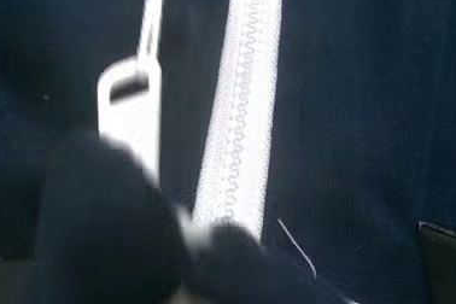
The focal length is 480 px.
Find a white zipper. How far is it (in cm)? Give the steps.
Location: (237, 158)
Edges: (220, 70), (276, 79)
Size in the image = sqrt((276 - 220)^2 + (79 - 70)^2) = 57 px
Real size ≈ 1.2 cm
Distance = focal length * real size / size in the image = 480 * 1.2 / 57 = 10.1 cm
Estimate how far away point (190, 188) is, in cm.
9.6
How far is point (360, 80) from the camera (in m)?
0.107
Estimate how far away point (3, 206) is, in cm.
9.1
